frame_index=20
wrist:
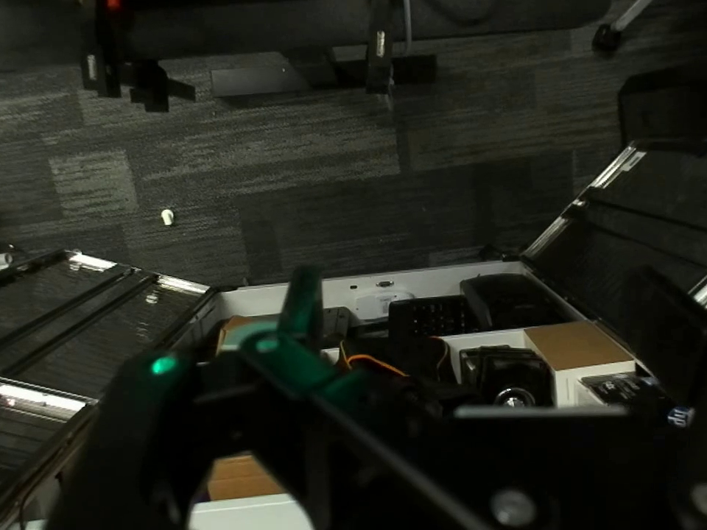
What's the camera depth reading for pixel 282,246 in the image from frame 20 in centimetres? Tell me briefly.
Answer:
Depth: 119.8 cm.
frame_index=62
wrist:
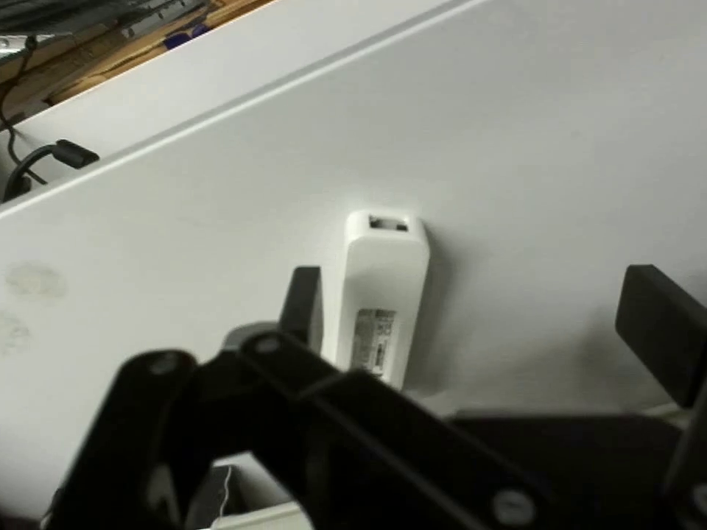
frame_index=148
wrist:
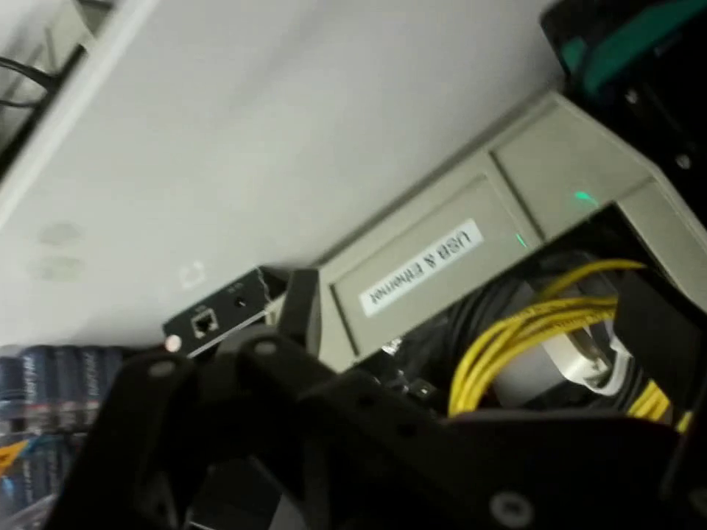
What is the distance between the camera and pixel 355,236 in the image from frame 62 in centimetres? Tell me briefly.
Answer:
Its depth is about 17.0 cm.
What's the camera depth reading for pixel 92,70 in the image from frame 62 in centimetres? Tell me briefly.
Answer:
Close to 58.2 cm.
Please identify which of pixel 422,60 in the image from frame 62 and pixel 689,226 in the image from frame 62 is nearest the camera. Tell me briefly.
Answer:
Pixel 422,60 in the image from frame 62, by the look of it.
